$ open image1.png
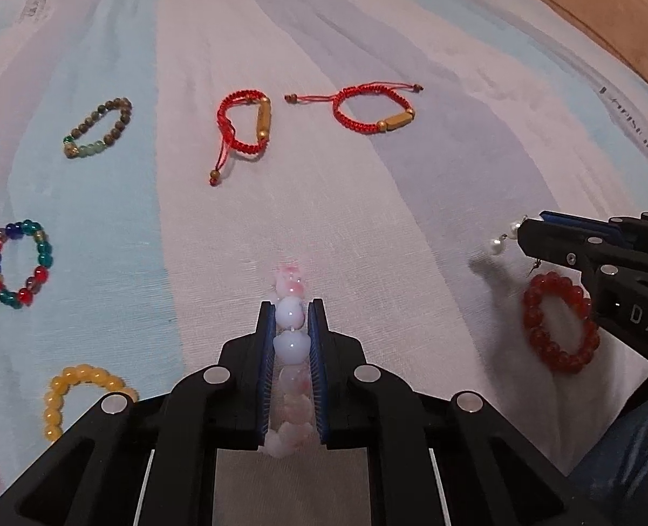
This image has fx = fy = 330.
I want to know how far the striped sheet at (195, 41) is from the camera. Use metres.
0.286 m

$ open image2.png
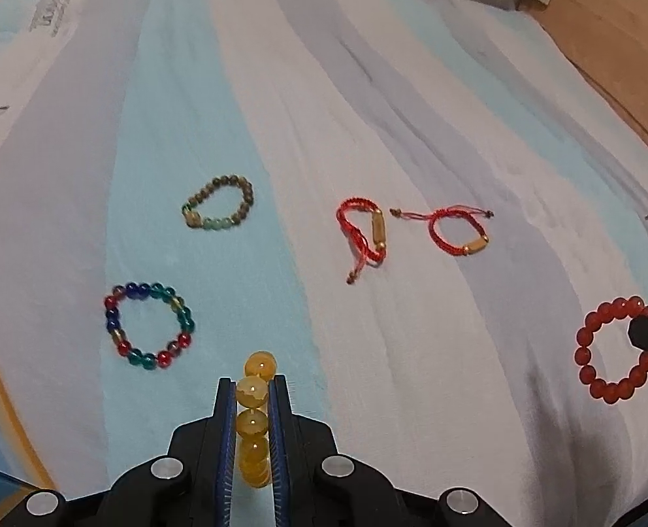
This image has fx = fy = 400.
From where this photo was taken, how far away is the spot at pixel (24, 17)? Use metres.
0.600 m

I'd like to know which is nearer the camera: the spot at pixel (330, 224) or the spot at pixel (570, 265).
the spot at pixel (330, 224)

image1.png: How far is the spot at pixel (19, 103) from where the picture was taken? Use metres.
0.224 m

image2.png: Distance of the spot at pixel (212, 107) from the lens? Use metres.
0.442 m

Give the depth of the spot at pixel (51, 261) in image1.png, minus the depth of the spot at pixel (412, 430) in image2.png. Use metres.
-0.091 m

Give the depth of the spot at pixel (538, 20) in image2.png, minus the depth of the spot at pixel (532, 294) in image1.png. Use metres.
0.936 m

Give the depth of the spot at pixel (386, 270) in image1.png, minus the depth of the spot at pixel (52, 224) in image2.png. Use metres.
-0.100 m

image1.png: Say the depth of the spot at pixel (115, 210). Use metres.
0.175 m

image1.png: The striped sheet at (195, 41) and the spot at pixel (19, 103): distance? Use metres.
0.229 m

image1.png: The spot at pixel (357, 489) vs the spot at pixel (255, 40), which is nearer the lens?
the spot at pixel (357, 489)

